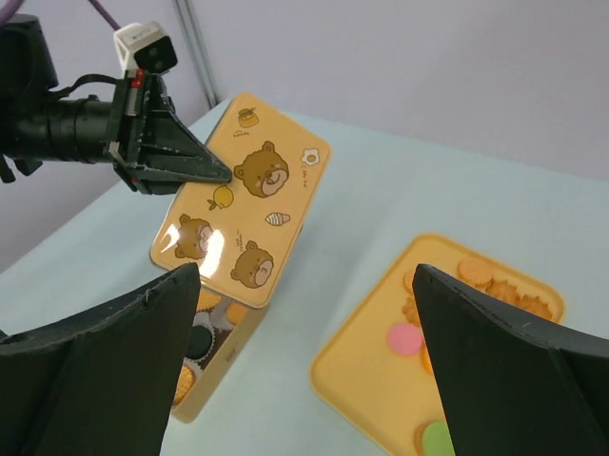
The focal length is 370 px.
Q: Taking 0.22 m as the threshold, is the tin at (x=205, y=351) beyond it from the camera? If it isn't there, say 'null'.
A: yes
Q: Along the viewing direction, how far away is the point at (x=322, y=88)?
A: about 0.805 m
